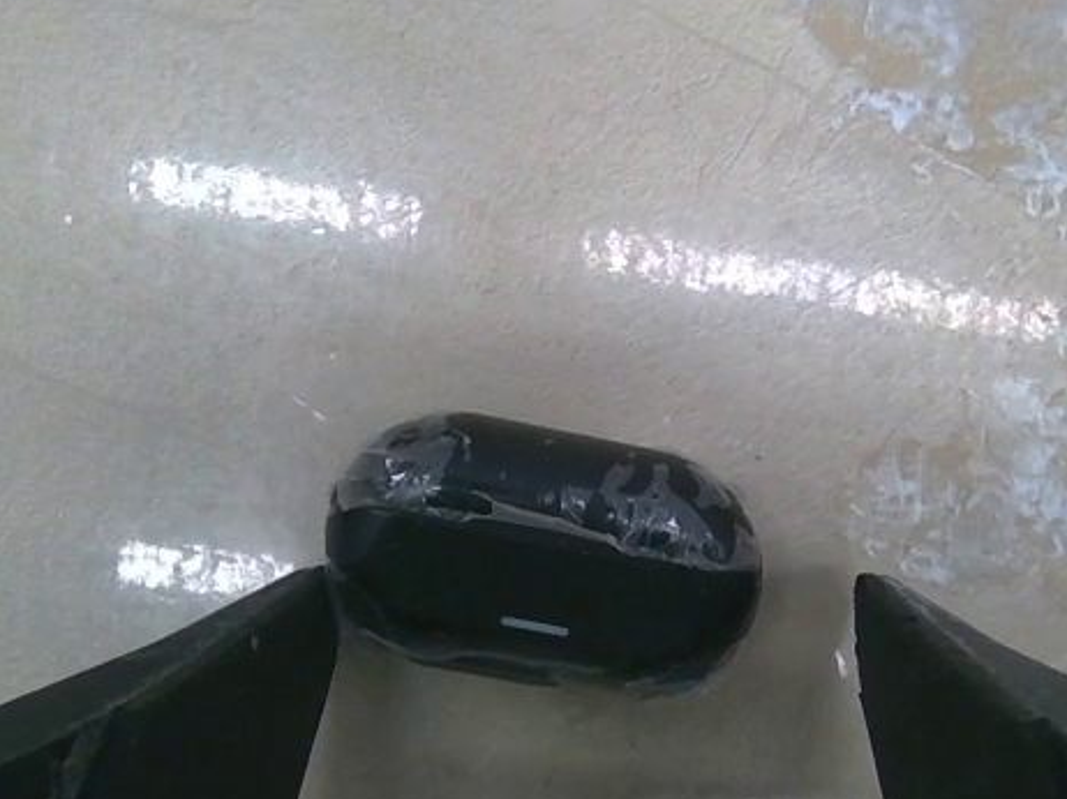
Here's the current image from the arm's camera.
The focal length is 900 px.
<question>Check whether the black pill-shaped case at (x=504, y=548) measures more than 5 cm from side to side.</question>
<answer>Nope</answer>
<question>How long is the black pill-shaped case at (x=504, y=548) (cm)?</question>
<answer>6.4</answer>
